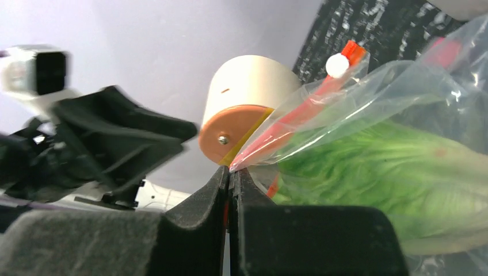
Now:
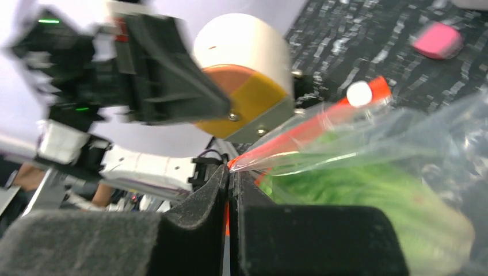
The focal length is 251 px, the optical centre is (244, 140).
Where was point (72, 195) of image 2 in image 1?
hidden
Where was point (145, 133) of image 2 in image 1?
[173, 174]
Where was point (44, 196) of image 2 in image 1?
hidden
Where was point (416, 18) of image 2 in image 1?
[419, 35]
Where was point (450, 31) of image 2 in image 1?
[455, 45]
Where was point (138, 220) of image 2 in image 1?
on the gripper
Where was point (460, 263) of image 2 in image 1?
out of view
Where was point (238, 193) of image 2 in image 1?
on the gripper
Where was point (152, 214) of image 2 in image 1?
on the gripper
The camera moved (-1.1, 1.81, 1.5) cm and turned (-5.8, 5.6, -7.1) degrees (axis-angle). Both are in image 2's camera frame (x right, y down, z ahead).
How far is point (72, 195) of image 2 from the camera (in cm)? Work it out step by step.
Match in image 1: hidden, so can't triangulate
Depth by eye ≈ 131.3 cm
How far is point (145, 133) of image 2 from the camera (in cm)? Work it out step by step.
Match in image 1: (173, 174)
Lens distortion: small
Corrected for the turn = (173, 174) rotated by (5.8, -5.6, 7.1) degrees = (144, 138)
Shift in y = 138 - 133 = 5 px, too small to triangulate
Depth by eye ≈ 80.5 cm
